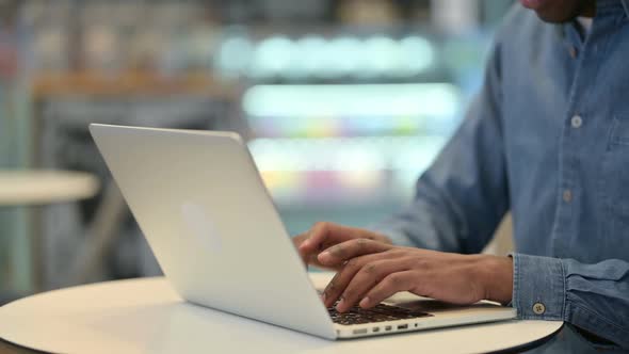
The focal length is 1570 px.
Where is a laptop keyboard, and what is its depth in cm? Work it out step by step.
Pixel: (373, 315)
Edge pixels: (329, 316), (431, 315)
Apparent size = √((431 − 329)² + (316 − 315)²) = 102 px
Actual size ≈ 10.4 cm
Distance = focal length × actual size ÷ apparent size = 1570 × 10.4 ÷ 102 = 160.1 cm
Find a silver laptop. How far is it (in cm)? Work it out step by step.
Pixel: (237, 236)
Edge pixels: (90, 130), (502, 319)
Apparent size = √((502 − 90)² + (319 − 130)²) = 453 px
Actual size ≈ 46.0 cm
Distance = focal length × actual size ÷ apparent size = 1570 × 46.0 ÷ 453 = 159.4 cm
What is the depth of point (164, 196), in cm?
166.5
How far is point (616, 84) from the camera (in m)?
1.933
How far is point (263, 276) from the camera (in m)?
1.564
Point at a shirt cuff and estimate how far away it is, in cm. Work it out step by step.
Pixel: (538, 287)
Edge pixels: (528, 255), (548, 319)
Apparent size = √((548 − 528)² + (319 − 255)²) = 67 px
Actual size ≈ 7.2 cm
Distance = focal length × actual size ÷ apparent size = 1570 × 7.2 ÷ 67 = 168.7 cm
